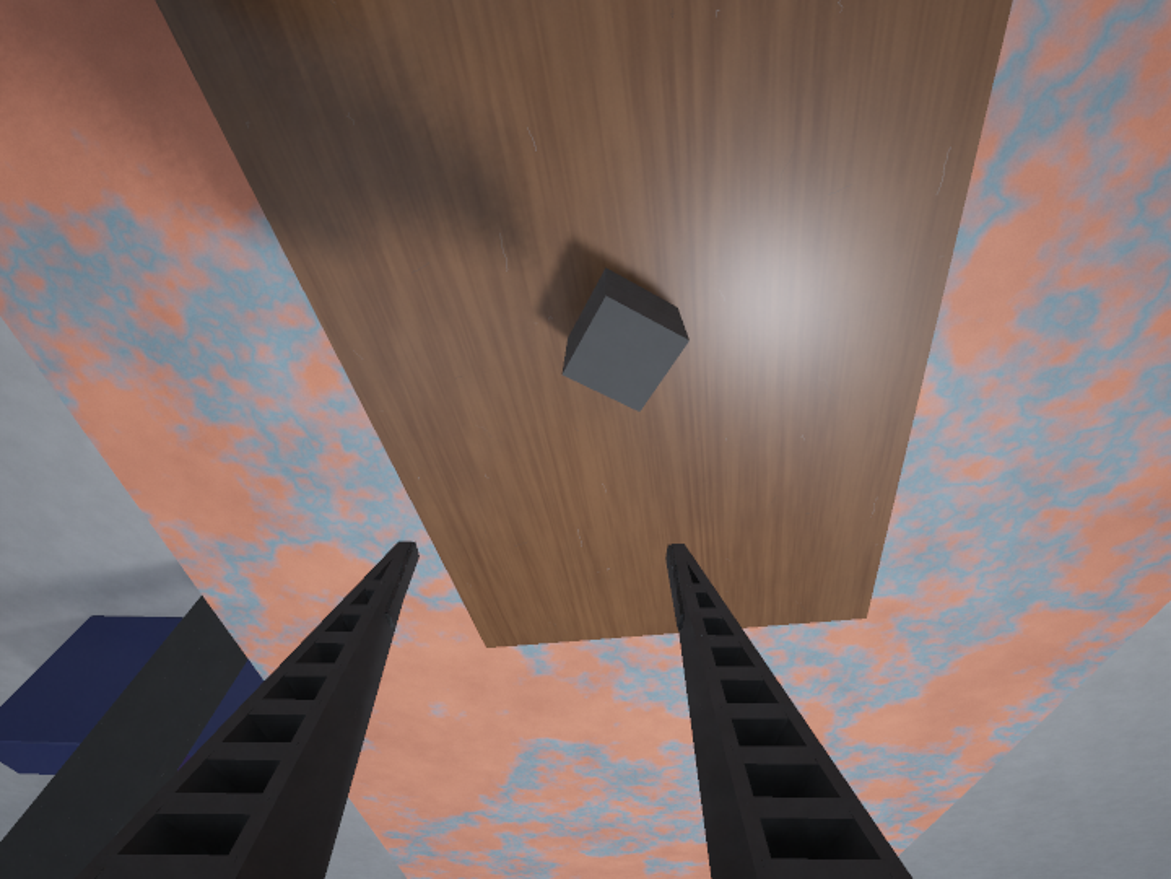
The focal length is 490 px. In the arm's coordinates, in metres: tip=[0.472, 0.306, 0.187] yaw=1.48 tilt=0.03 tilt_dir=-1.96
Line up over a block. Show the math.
Block: pixel (623, 341)
Where the gripper would land: (570, 345)
Offset right in the picture ≈ 0.022 m
Offset up in the picture ≈ 0.018 m
Picture right, in the arm's axes = (cos(yaw), sin(yaw)) = (cos(1.48), sin(1.48)) = (0.091, 0.996)
Picture up, in the arm's axes = (-sin(yaw), cos(yaw)) = (-0.996, 0.091)
Move = offset right × picture right + offset up × picture up = 0.022 × (0.091, 0.996) + 0.018 × (-0.996, 0.091) = (-0.016, 0.024) m
New position = tip + move = (0.472, 0.306) + (-0.016, 0.024) = (0.456, 0.330) m
Distance to move = √((-0.016)² + 0.024²) = 0.029 m
Lined up before moving (within 0.02 m)? 0.029 ≥ 0.02, so no
